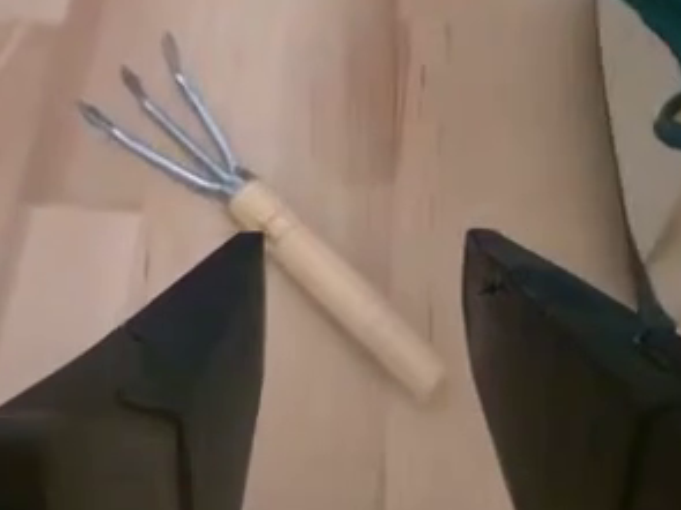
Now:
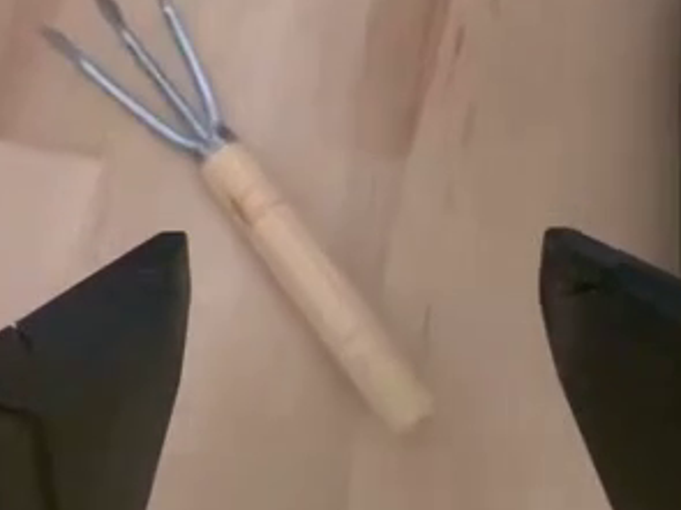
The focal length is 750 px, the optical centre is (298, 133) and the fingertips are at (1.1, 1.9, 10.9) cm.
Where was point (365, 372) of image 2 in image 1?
[388, 351]
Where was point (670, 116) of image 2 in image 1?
[598, 113]
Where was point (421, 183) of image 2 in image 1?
[409, 196]
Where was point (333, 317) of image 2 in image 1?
[355, 309]
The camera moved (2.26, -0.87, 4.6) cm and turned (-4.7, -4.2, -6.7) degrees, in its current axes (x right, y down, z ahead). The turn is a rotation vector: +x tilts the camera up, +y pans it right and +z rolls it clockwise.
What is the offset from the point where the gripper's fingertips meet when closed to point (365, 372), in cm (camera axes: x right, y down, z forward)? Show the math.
Match in image 1: (388, 351)
Lens distortion: small
Without the rotation = (388, 351) rotated by (4.7, 4.2, 6.7) degrees = (419, 300)
Parallax in y = 300 - 372 = -72 px
Pixels from centre = 300 - 133 = 167 px
Depth = (focal length × move down - pixels from centre × move ahead) / parallax = (750 × (-0.87) - 167 × 4.6) / (-72) = (-652.5 - 768.2) / (-72) = -1420.7 / (-72) = 19.7 cm
Right of the camera = (x - centre x) × depth / focal length = (365 - 298) × 19.7 / 750 = 1.8 cm
Down from the camera = (y - centre y) × depth / focal length = (372 - 133) × 19.7 / 750 = 6.3 cm
From the fingertips = (right, down, depth) - fingertips = (1.8, 6.3, 19.7) - (1.1, 1.9, 10.9) = (0.7, 4.4, 8.8) cm
Between the fingers? no
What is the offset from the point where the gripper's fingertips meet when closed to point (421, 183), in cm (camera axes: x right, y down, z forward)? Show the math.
Match in image 1: (409, 196)
Lens distortion: small
Without the rotation = (409, 196) rotated by (4.7, 4.2, 6.7) degrees = (461, 151)
Parallax in x = 461 - 421 = 40 px
Pixels from centre = 461 - 298 = 163 px
Depth = (focal length × move right - pixels from centre × move ahead) / parallax = (750 × 2.26 - 163 × 4.6) / 40 = (1695 - 749.8) / 40 = 945.2 / 40 = 23.6 cm
Right of the camera = (x - centre x) × depth / focal length = (421 - 298) × 23.6 / 750 = 3.9 cm
Down from the camera = (y - centre y) × depth / focal length = (183 - 133) × 23.6 / 750 = 1.6 cm
From the fingertips = (right, down, depth) - fingertips = (3.9, 1.6, 23.6) - (1.1, 1.9, 10.9) = (2.8, -0.3, 12.7) cm
Between the fingers? no
